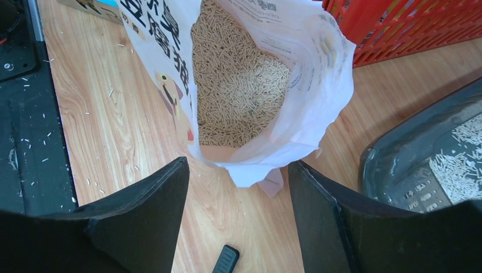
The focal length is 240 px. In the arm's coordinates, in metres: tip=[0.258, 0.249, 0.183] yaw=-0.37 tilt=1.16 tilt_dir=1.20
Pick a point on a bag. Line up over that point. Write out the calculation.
Bag: pixel (160, 39)
Spot straight below the gripper: (236, 186)
Offset right in the image ≈ -0.049 m
Offset up in the image ≈ 0.088 m
Image right, in the arm's axes = (cos(yaw), sin(yaw)) = (cos(-0.37), sin(-0.37)) = (0.932, -0.362)
Image up, in the arm's axes = (-sin(yaw), cos(yaw)) = (0.362, 0.932)
Move = offset right × image right + offset up × image up = -0.049 × (0.932, -0.362) + 0.088 × (0.362, 0.932) = (-0.014, 0.100) m
Goal = tip + move = (0.258, 0.249) + (-0.014, 0.100) = (0.244, 0.349) m
Length of the move = √((-0.014)² + 0.100²) = 0.101 m
Lined up to begin with (within 0.02 m)? 0.101 ≥ 0.02, so no
